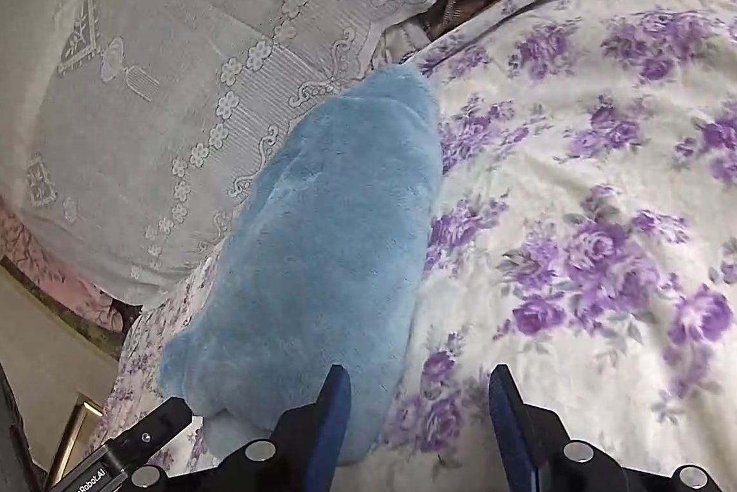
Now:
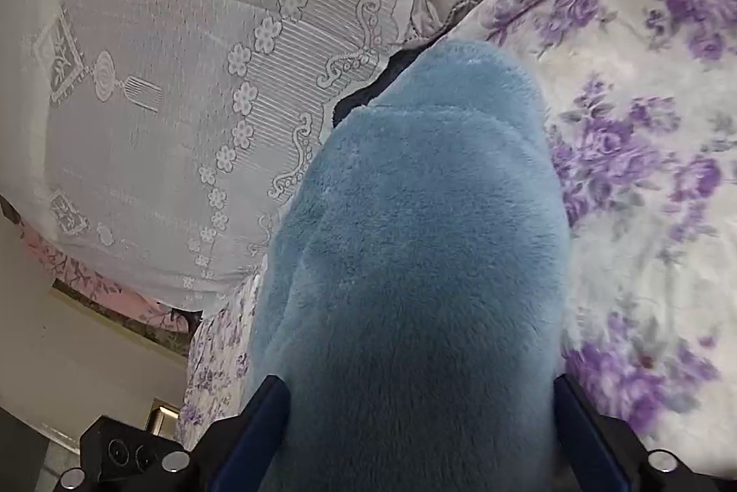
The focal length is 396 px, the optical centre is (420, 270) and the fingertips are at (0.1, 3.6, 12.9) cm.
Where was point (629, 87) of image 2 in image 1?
[493, 99]
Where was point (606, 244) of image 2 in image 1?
[462, 173]
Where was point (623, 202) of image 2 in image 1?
[475, 153]
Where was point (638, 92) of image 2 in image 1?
[496, 100]
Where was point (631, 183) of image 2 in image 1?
[481, 144]
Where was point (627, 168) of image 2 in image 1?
[481, 138]
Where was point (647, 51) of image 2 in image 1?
[506, 79]
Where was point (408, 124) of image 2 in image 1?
[359, 103]
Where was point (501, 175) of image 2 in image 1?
[406, 134]
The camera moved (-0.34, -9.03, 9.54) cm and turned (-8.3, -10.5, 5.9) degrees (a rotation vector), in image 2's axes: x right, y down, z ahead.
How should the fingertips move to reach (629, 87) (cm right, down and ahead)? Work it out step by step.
Same point in image 1: (493, 99)
Lens distortion: large, but it mostly cancels out here
Without the rotation = (493, 99) rotated by (8.3, 10.5, -5.9) degrees = (557, 3)
Disparity in y = 3 − 87 = -84 px
Pixels from centre = 3 − 270 = -267 px
Depth = (focal length × move down − pixels from centre × move ahead) / disparity = (396 × (-9.03) − (-267) × 9.54) / (-84) = (-3575.88 − (-2547.18)) / (-84) = -1028.7 / (-84) = 12.2 cm
Right of the camera ≈ 7.9 cm
Down from the camera ≈ -6.9 cm
Offset = (right, down, depth) − fingertips = (7.9, -6.9, 12.2) − (0.1, 3.6, 12.9) = (7.8, -10.5, -0.7) cm
Would the fingertips close on that exact spot? no
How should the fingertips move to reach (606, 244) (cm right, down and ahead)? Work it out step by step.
Same point in image 1: (462, 173)
Lens distortion: large, but it mostly cancels out here
Without the rotation = (462, 173) rotated by (8.3, 10.5, -5.9) degrees = (527, 96)
Disparity in y = 96 − 244 = -148 px
Pixels from centre = 96 − 270 = -174 px
Depth = (focal length × move down − pixels from centre × move ahead) / disparity = (396 × (-9.03) − (-174) × 9.54) / (-148) = (-3575.88 − (-1659.96)) / (-148) = -1915.92 / (-148) = 12.9 cm
Right of the camera ≈ 6.5 cm
Down from the camera ≈ -0.9 cm
Offset = (right, down, depth) − fingertips = (6.5, -0.9, 12.9) − (0.1, 3.6, 12.9) = (6.4, -4.5, 0.0) cm
Would the fingertips close on that exact spot? no
